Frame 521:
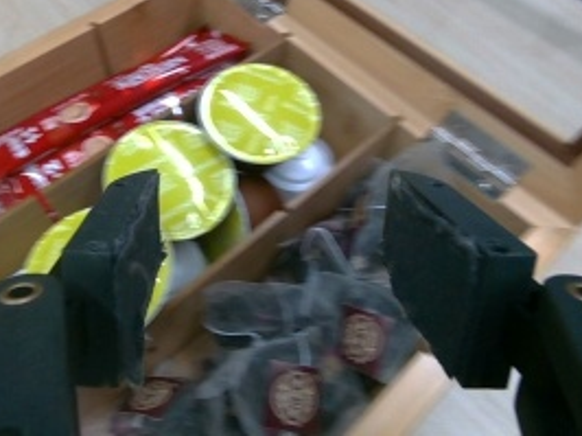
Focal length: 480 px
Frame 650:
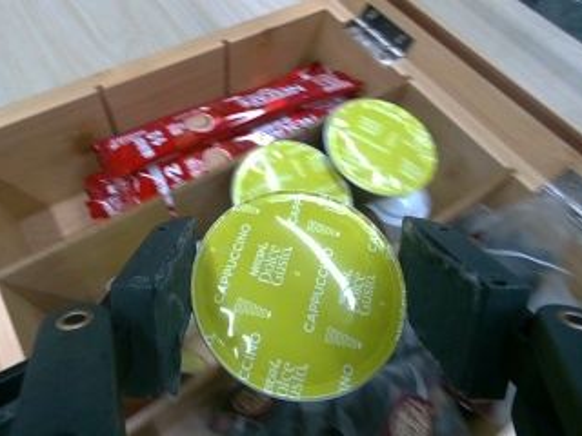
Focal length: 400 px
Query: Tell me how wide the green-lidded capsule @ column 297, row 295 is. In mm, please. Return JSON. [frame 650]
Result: {"value_mm": 45}
